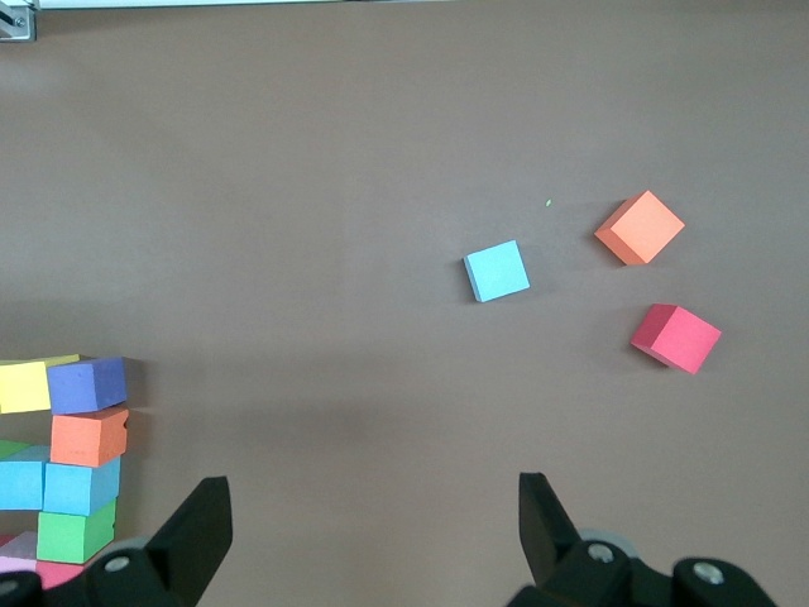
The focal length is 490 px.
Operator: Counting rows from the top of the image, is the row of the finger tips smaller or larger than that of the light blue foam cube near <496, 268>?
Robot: larger
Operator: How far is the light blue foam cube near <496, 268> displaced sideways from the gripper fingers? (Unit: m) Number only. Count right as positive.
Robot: 0.117
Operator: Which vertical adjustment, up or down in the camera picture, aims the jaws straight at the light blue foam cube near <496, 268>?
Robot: up
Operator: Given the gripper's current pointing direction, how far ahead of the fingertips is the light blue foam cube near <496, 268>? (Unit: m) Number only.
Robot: 0.413
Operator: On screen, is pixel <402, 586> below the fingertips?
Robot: yes
